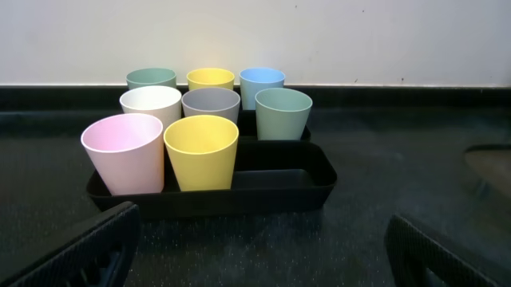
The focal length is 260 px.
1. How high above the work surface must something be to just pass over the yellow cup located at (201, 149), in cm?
9 cm.
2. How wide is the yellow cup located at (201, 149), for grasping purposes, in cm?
6 cm.
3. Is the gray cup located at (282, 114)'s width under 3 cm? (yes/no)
No.
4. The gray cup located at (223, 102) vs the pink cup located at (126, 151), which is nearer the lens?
The pink cup.
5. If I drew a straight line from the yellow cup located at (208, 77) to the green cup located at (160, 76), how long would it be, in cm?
8 cm.
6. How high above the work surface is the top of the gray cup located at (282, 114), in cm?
9 cm.
